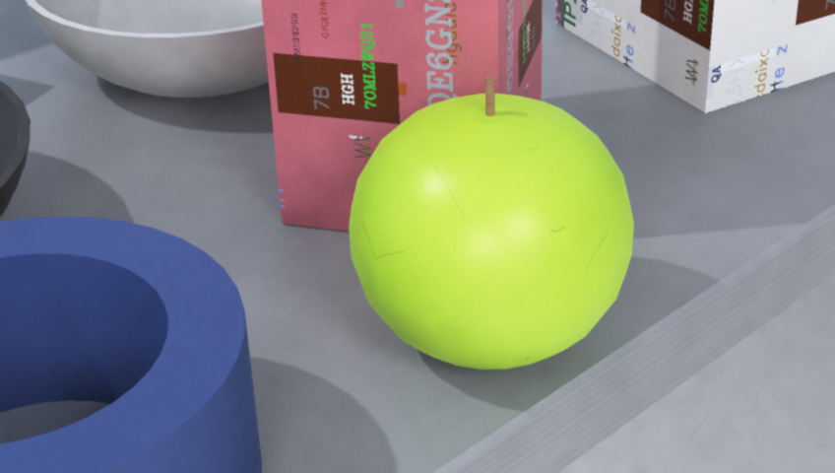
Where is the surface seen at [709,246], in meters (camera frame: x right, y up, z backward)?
(0.091, -0.003, -0.459)

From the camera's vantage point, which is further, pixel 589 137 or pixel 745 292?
pixel 745 292

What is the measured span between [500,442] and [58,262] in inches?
4.89

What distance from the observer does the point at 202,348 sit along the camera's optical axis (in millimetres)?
341

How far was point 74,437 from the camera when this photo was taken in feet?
1.03

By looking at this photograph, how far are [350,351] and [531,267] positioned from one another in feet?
0.24

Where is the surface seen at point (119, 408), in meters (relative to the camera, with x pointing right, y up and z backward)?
(-0.065, -0.038, -0.323)

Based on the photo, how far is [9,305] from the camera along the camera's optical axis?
38.4 centimetres

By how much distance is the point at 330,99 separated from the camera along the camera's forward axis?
1.467 feet

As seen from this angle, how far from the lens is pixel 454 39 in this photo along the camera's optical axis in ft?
1.40

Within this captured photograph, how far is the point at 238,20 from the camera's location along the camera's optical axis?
1.989 feet

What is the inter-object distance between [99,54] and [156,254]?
165mm

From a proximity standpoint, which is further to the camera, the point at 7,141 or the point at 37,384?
the point at 7,141

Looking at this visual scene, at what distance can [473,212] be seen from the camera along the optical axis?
0.37m

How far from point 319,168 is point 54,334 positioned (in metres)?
0.11

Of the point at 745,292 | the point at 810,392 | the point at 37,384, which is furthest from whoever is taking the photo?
the point at 810,392

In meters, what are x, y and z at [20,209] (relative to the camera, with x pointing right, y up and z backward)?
(-0.133, 0.009, -0.491)

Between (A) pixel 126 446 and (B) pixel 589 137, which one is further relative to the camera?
(B) pixel 589 137

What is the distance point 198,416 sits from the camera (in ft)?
1.05

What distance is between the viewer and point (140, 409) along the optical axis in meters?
0.32

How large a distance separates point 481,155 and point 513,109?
0.02m

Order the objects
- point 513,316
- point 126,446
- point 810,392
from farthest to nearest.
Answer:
point 810,392, point 513,316, point 126,446

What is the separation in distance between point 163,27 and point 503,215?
0.919 ft
